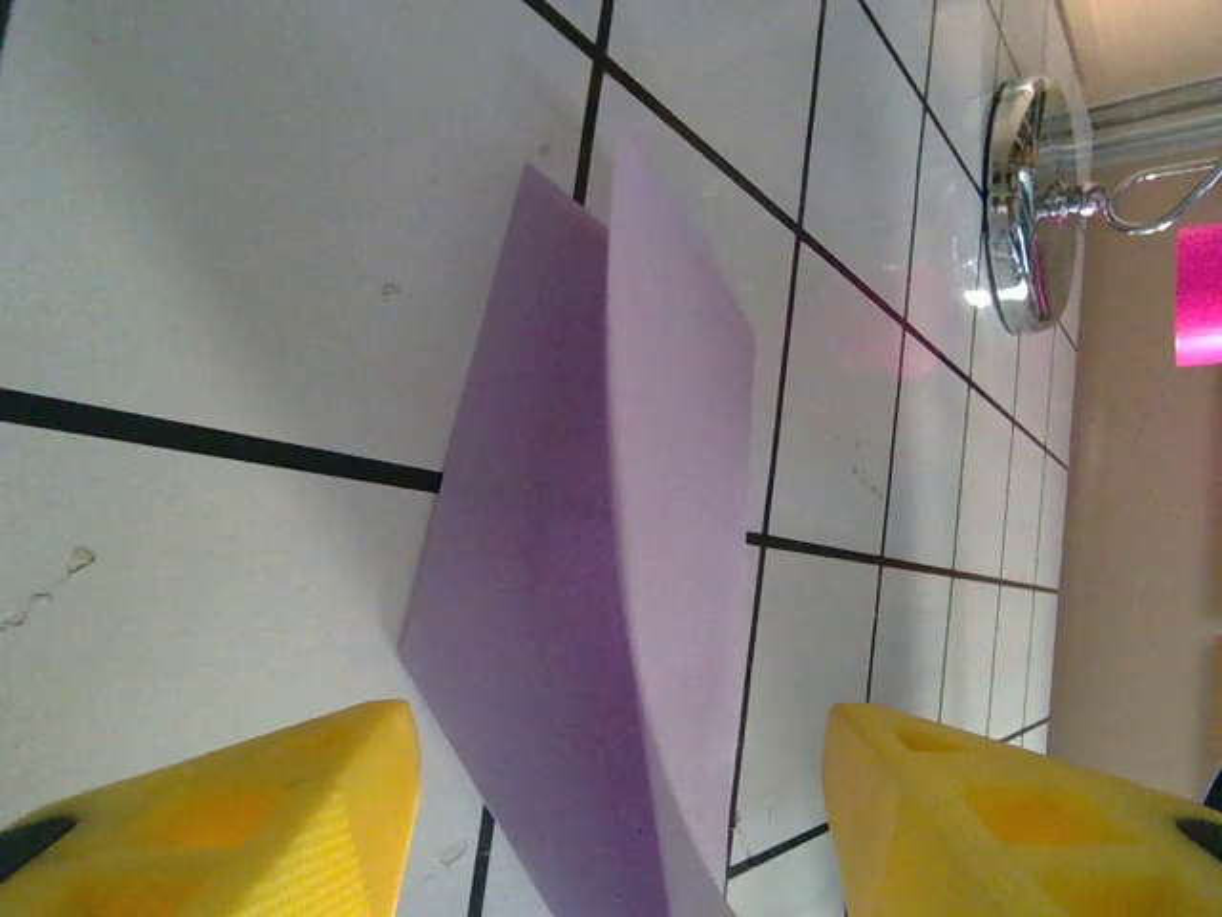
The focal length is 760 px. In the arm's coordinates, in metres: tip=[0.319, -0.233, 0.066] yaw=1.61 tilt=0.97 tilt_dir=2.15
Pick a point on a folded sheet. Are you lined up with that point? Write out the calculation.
Folded sheet: pixel (592, 553)
Going straight down, the gripper lands at: (359, 656)
Offset right in the image ≈ 0.059 m
Offset up in the image ≈ 0.011 m
Image right, in the arm's axes = (cos(yaw), sin(yaw)) = (cos(1.61), sin(1.61)) = (-0.039, 0.999)
Image up, in the arm's axes = (-sin(yaw), cos(yaw)) = (-0.999, -0.039)
Move = offset right · image right + offset up · image up = 0.059 · (-0.039, 0.999) + 0.011 · (-0.999, -0.039) = (-0.013, 0.059) m
Goal = tip + move = (0.319, -0.233) + (-0.013, 0.059) = (0.306, -0.174) m
Distance to move = √((-0.013)² + 0.059²) = 0.060 m
Lined up (within 0.02 m)? 0.060 ≥ 0.02, so no
